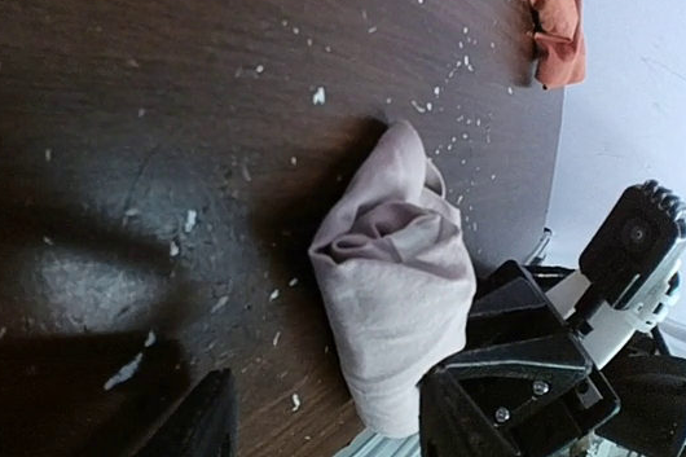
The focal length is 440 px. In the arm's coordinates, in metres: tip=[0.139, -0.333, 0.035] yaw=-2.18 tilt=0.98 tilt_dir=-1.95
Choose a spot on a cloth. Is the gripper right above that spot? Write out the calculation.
Cloth: pixel (387, 253)
Spot straight below the gripper: (242, 347)
Offset right in the picture ≈ 0.033 m
Offset up in the picture ≈ 0.023 m
Picture right, in the arm's axes = (cos(yaw), sin(yaw)) = (cos(-2.18), sin(-2.18)) = (-0.572, -0.820)
Picture up, in the arm's axes = (-sin(yaw), cos(yaw)) = (0.820, -0.572)
Move = offset right × picture right + offset up × picture up = 0.033 × (-0.572, -0.820) + 0.023 × (0.820, -0.572) = (0.000, -0.040) m
New position = tip + move = (0.139, -0.333) + (0.000, -0.040) = (0.139, -0.373) m
Length of the move = √(0.000² + (-0.040)²) = 0.040 m
Lined up (within 0.02 m)? 0.040 ≥ 0.02, so no
